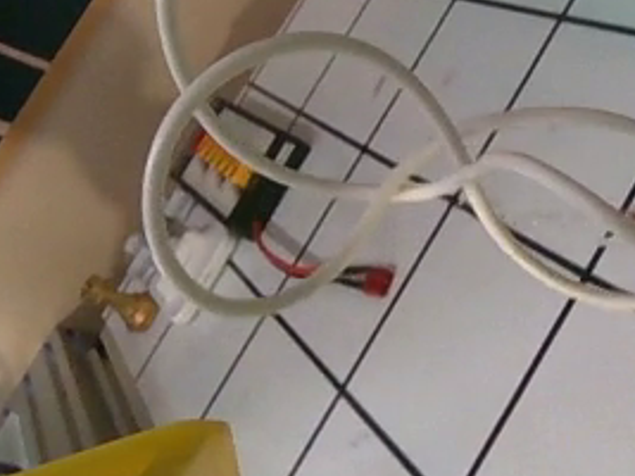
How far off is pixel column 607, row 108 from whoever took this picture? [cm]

about 37.4 centimeters

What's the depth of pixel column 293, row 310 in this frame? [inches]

about 20.0 inches

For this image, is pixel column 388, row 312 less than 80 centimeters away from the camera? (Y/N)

Y

